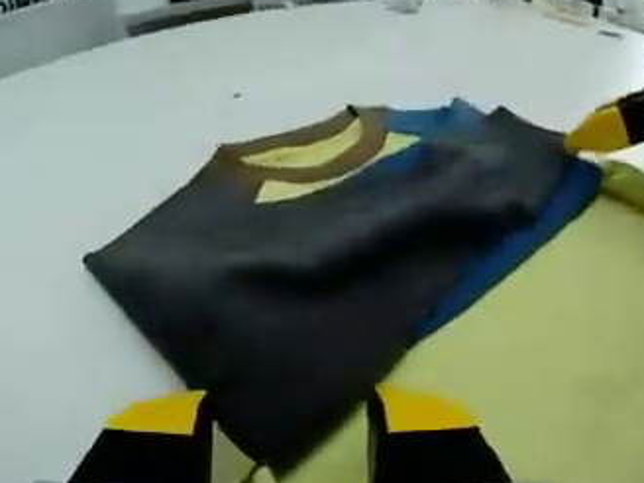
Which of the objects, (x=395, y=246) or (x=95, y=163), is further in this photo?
(x=95, y=163)

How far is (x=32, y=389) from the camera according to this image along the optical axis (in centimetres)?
13.9

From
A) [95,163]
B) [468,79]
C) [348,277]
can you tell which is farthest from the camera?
[468,79]

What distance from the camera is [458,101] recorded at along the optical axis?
33.2 centimetres

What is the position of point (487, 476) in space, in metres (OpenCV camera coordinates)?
(0.035, 0.049, 0.071)

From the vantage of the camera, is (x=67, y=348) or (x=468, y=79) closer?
(x=67, y=348)

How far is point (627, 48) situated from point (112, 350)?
1.255 m

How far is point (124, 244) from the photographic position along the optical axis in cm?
21.2

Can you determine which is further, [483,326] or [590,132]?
[590,132]

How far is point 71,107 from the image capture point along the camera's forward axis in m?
0.420

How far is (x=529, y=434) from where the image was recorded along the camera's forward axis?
12.6 cm

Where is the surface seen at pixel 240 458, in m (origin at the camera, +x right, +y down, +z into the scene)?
(-0.026, 0.072, 0.123)

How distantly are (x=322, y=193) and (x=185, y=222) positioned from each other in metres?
0.082

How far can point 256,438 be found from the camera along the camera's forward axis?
0.127 metres

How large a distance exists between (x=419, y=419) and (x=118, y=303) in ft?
0.477

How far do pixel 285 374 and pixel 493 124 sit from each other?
0.827 feet

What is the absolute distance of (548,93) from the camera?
0.427 meters

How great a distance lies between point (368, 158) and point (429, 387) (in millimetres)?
173

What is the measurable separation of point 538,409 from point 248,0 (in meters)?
2.184

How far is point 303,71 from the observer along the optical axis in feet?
1.546

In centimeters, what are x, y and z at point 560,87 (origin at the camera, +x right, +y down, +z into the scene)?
(31.2, -19.0, 44.7)

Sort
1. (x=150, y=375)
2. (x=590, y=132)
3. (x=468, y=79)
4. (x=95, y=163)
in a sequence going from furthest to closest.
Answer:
(x=468, y=79)
(x=95, y=163)
(x=590, y=132)
(x=150, y=375)

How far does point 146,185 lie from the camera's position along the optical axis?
26.8 cm
